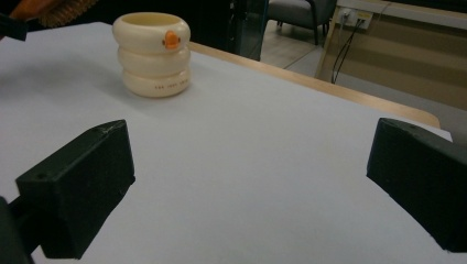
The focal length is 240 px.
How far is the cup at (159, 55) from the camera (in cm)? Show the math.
Actual span: about 9.6 cm
Endpoints: (118, 55), (189, 55)
Apparent span = 189 - 118 = 71 px
Distance from the camera = focal length * actual span / apparent span = 240 * 9.6 / 71 = 32.5 cm
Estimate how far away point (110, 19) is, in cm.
133.9
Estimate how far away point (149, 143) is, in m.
0.27
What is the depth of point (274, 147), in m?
0.28
